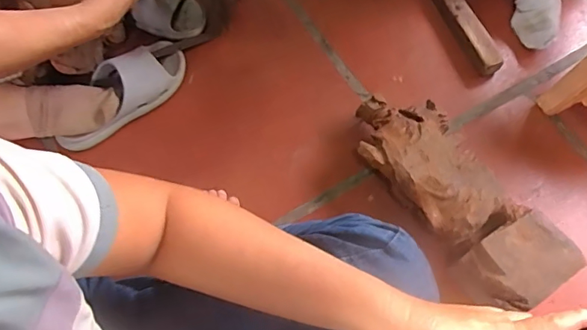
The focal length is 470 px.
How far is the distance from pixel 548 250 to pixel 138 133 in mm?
633

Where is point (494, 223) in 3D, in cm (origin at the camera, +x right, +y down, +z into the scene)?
(27.9, 8.1, 65.5)

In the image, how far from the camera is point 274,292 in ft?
1.165

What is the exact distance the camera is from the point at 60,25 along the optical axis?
21.31 inches

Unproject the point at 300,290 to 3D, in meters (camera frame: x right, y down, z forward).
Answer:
(0.005, 0.092, 0.348)

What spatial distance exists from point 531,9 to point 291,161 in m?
0.520

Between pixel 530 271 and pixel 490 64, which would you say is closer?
pixel 530 271

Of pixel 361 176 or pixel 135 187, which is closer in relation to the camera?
pixel 135 187

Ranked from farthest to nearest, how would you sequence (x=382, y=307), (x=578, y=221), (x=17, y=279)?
(x=578, y=221)
(x=382, y=307)
(x=17, y=279)

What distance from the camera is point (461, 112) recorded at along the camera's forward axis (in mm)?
845

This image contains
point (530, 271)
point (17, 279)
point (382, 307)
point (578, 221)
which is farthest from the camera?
point (578, 221)

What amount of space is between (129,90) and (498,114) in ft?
2.076

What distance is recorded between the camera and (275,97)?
83.9 cm

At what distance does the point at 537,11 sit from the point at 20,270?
899 mm

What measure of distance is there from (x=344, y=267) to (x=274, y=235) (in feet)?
0.195

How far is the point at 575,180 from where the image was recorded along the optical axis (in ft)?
2.542

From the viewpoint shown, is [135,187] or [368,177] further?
[368,177]

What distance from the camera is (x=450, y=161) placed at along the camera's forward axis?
0.690 m

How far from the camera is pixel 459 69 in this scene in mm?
839

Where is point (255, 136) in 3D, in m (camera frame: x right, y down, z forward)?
(-0.064, -0.048, 0.810)

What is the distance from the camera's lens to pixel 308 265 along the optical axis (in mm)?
352

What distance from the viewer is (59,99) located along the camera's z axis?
74.5 cm

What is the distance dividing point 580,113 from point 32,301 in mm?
884
